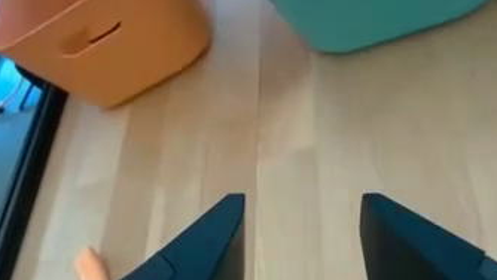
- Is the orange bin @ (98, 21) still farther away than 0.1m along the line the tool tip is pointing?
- yes
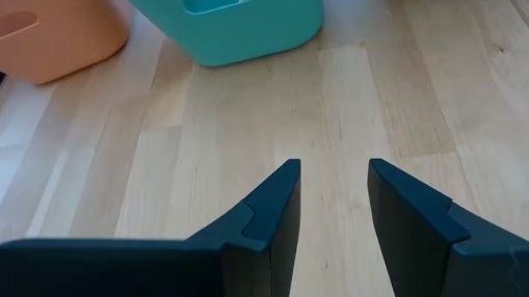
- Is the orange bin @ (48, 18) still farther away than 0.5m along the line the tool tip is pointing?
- no
